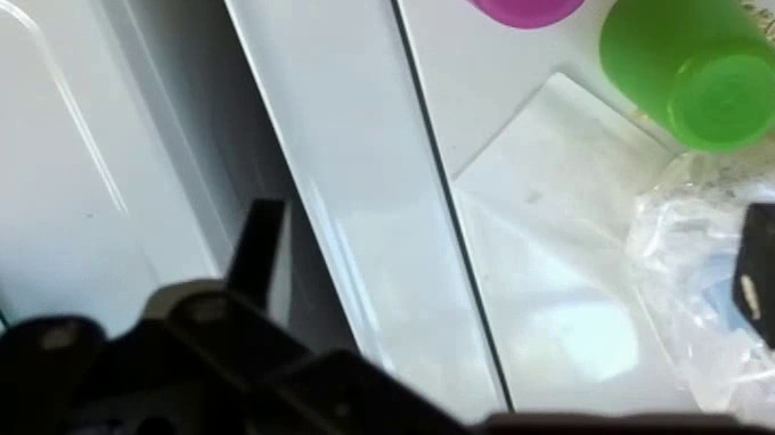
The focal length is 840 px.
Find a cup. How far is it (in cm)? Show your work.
Pixel: (693, 64)
Endpoints: (646, 112), (746, 12)
Size in the image = √((746 − 646)² + (112 − 12)²) = 141 px
Real size ≈ 6.5 cm
Distance = focal length × real size ÷ size in the image = 840 × 6.5 ÷ 141 = 38.7 cm
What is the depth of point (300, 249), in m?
0.546
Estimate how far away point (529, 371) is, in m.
0.567
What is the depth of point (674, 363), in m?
0.511
